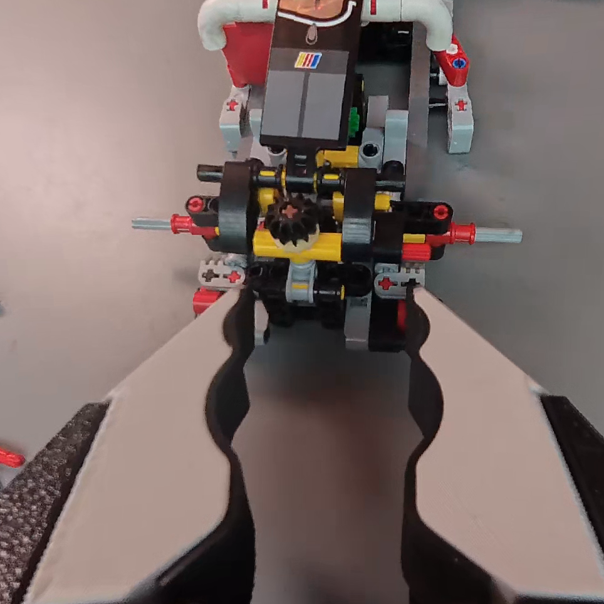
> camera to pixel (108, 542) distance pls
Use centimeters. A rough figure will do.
7 centimeters.
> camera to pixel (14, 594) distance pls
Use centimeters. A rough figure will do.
6 centimeters.
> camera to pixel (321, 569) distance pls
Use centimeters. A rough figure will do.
14 centimeters.
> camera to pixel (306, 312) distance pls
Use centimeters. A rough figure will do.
16 centimeters.
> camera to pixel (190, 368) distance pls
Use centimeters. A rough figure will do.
10 centimeters.
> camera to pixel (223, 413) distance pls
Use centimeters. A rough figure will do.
10 centimeters.
